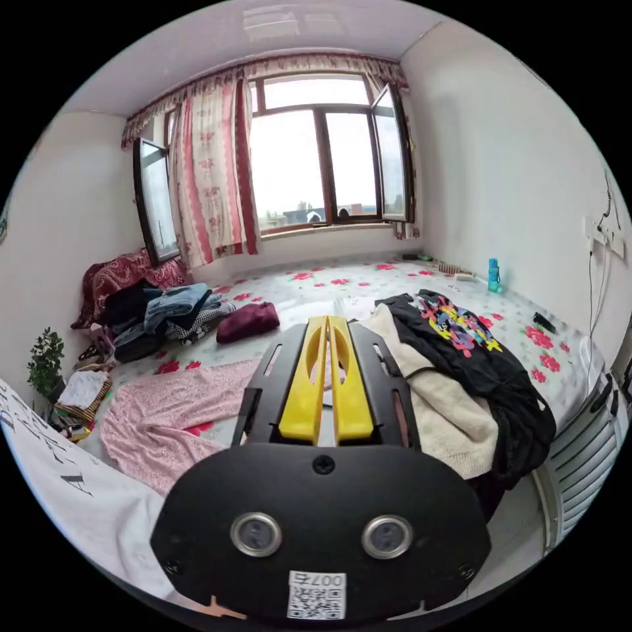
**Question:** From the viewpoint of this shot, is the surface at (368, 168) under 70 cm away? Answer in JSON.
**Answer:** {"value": false}

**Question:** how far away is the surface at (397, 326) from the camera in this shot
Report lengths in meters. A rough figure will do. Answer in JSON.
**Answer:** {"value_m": 0.62}

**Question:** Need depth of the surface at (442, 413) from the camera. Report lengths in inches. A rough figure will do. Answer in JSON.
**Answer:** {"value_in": 14}

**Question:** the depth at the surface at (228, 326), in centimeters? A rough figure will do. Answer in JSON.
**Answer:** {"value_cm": 83}

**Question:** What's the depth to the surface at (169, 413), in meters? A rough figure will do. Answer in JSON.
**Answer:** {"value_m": 0.47}

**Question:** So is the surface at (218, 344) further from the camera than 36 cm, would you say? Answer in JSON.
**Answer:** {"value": true}

